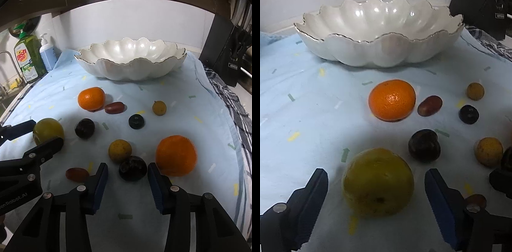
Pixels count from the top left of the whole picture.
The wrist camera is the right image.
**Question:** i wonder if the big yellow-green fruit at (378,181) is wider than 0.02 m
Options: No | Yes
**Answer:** Yes

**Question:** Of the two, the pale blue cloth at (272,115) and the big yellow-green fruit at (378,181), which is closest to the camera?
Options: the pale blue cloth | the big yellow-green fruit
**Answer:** the big yellow-green fruit

